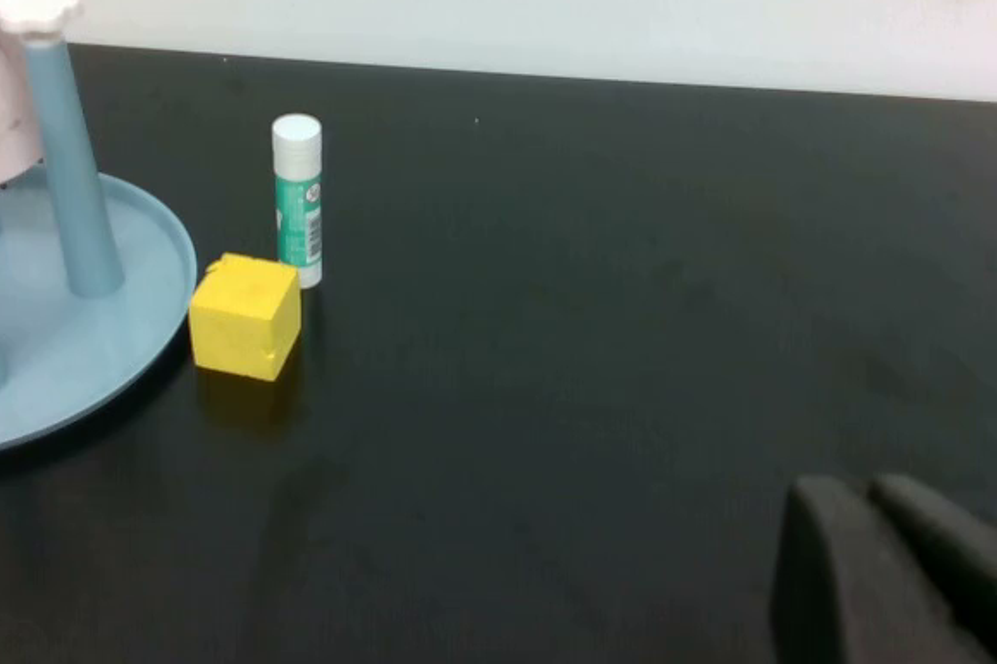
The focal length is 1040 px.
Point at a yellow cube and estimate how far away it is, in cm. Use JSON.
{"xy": [245, 307], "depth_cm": 34.3}
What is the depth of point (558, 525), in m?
0.322
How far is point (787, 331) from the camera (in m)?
0.395
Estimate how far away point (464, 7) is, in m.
0.511
